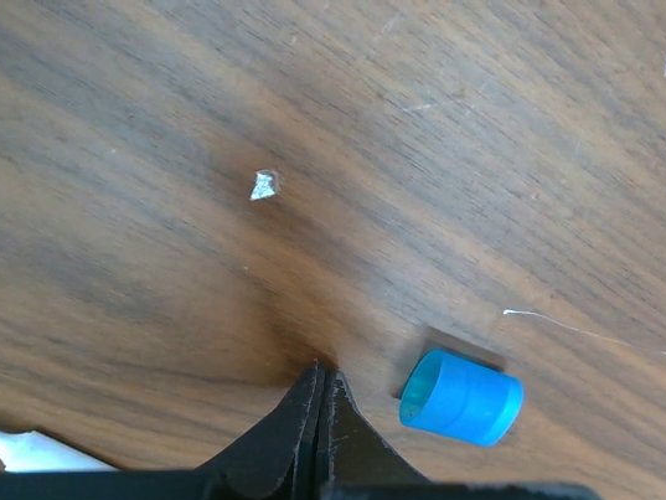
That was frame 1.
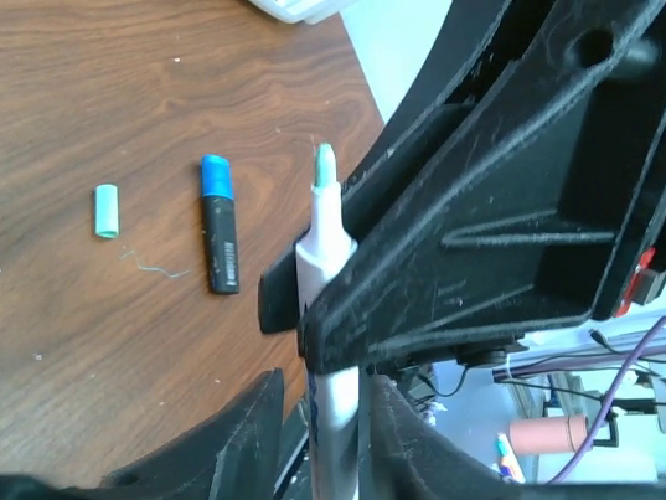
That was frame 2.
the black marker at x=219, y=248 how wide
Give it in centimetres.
Somewhere near 2.5 cm.
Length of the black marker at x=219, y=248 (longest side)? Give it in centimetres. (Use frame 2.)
Around 10.7 cm, longest side.
